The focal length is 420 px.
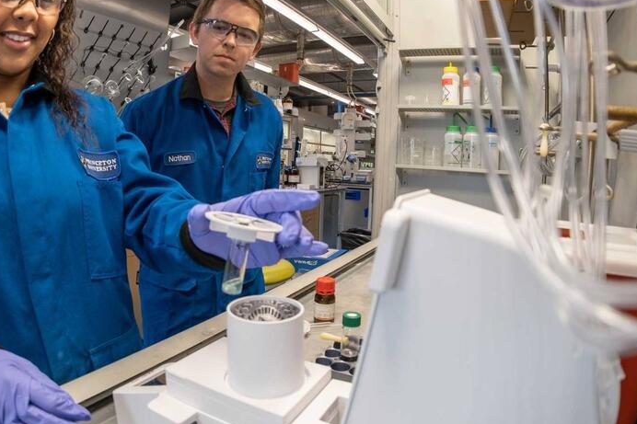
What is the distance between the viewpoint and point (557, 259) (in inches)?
11.2

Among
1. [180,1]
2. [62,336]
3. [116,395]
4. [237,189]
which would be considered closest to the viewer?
[116,395]

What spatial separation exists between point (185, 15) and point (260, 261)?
4.60 metres

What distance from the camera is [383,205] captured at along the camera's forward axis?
281cm

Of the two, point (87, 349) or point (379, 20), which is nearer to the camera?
point (87, 349)

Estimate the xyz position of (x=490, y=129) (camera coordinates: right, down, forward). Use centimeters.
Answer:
(100, -48, 241)

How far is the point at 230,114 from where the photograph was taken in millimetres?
1708

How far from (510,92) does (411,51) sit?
2.21ft

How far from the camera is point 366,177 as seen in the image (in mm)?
5795

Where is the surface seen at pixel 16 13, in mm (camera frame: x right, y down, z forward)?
(-628, -414, 849)

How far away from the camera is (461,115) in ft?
8.86

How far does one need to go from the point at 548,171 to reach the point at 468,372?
0.93 meters

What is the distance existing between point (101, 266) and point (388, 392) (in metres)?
0.81

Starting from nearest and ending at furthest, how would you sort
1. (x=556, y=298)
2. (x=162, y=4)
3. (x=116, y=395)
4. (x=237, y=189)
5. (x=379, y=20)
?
1. (x=556, y=298)
2. (x=116, y=395)
3. (x=237, y=189)
4. (x=379, y=20)
5. (x=162, y=4)

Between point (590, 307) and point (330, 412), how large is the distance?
1.32 feet

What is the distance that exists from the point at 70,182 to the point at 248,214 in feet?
1.33

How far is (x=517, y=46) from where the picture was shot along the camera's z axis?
87.7 inches

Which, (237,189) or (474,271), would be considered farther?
(237,189)

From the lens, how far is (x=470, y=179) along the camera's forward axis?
276cm

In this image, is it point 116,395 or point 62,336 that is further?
point 62,336

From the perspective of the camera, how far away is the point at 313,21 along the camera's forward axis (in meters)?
3.13

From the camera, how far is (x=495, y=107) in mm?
372

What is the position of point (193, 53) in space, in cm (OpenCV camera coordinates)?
(-147, -188, 485)
